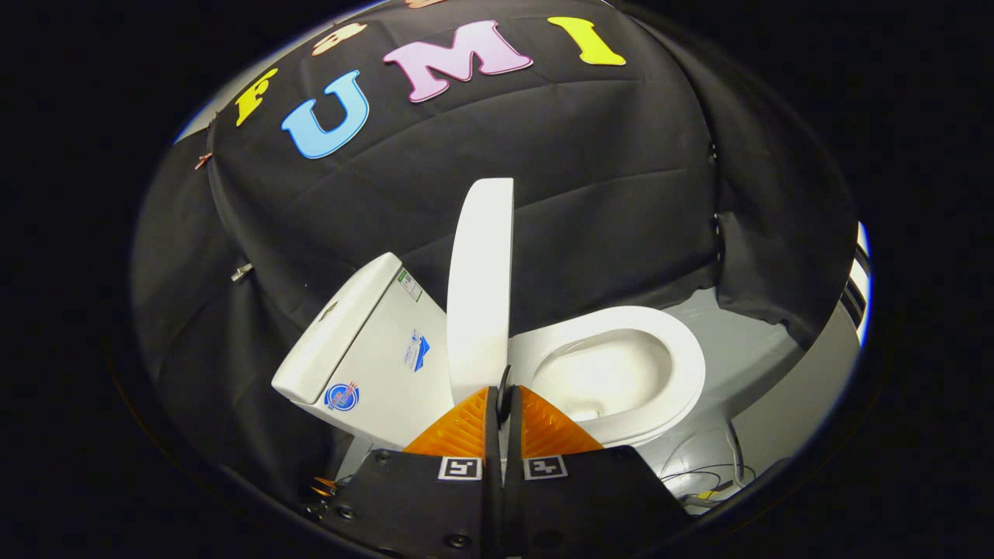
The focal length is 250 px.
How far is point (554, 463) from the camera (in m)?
0.061
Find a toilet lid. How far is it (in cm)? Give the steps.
Position in the image: (477, 307)
Opposite edges: (448, 289), (509, 292)
Size in the image = sqrt((509 - 448)**2 + (292 - 289)**2) = 61 px
Real size ~ 3.5 cm
Depth = focal length * real size / size in the image = 250 * 3.5 / 61 = 14.3 cm
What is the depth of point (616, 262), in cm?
87.5
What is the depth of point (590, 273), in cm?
89.4
